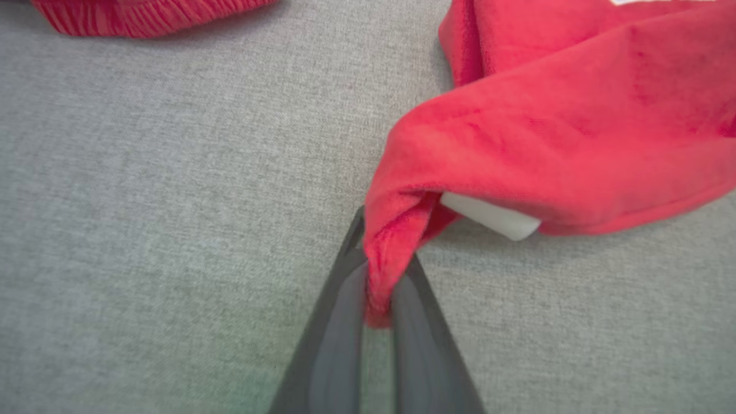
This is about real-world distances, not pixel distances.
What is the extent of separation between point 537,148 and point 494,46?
0.162 feet

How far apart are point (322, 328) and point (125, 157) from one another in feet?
0.320

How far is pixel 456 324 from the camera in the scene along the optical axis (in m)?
0.094

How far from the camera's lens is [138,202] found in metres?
0.094

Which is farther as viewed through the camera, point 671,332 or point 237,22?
point 237,22

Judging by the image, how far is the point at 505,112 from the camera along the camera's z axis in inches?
3.12

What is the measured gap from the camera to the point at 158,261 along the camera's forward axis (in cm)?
8.9

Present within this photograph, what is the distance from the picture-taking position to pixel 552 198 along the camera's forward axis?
0.234 ft

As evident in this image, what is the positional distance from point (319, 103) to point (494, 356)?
11.5cm

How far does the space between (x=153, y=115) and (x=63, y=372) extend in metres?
0.090

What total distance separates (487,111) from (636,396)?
115mm

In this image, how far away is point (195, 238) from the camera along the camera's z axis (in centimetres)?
9.3

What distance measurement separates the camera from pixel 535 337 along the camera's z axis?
0.314 ft

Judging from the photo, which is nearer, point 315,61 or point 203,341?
point 203,341

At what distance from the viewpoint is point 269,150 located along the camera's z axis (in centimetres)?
10.7

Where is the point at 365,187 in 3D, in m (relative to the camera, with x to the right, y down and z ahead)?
(-0.001, -0.005, 0.107)

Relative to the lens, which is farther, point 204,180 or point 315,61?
point 315,61

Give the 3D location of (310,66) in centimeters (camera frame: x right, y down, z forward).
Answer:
(-2.5, -5.9, 12.5)

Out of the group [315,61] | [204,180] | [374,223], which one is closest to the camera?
[374,223]

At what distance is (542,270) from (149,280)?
0.445ft

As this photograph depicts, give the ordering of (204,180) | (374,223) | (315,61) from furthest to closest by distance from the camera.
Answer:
(315,61)
(204,180)
(374,223)

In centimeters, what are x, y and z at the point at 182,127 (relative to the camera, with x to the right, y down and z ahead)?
(-7.1, -2.8, 10.6)

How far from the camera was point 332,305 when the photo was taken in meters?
0.064
